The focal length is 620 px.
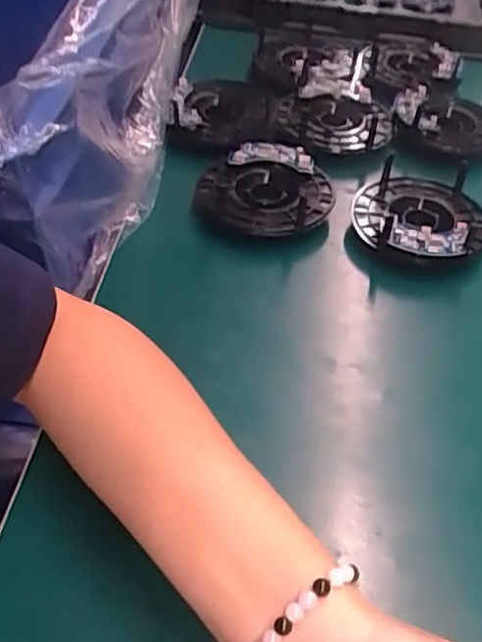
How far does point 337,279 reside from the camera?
0.435m

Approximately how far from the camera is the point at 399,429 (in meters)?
0.344

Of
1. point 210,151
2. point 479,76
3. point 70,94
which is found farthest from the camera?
point 479,76

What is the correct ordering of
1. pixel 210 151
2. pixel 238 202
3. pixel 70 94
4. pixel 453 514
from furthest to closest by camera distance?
pixel 210 151, pixel 238 202, pixel 70 94, pixel 453 514

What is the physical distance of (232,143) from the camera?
0.508 meters

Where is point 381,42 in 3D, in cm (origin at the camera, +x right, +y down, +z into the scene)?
(14.5, -28.4, 65.6)

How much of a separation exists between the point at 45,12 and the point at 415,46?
390mm

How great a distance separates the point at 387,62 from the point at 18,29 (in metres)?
0.397

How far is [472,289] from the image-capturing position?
0.428 meters

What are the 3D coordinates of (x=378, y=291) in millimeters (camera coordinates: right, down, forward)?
(99, -20, 442)

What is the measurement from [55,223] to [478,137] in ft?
1.243

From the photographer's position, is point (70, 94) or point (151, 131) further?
point (151, 131)

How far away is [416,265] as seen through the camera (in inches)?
16.87

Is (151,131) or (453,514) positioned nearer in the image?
(453,514)

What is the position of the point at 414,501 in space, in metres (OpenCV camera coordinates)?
(0.091, 0.095, 0.313)

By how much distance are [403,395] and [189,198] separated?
23.1 centimetres

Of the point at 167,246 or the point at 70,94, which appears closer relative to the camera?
the point at 70,94

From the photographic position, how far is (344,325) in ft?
1.316

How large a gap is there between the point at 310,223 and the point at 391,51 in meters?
0.320

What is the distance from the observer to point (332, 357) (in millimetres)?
383

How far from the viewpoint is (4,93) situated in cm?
34.5

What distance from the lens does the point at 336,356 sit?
38.3cm

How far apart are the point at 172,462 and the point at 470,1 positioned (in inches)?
30.21
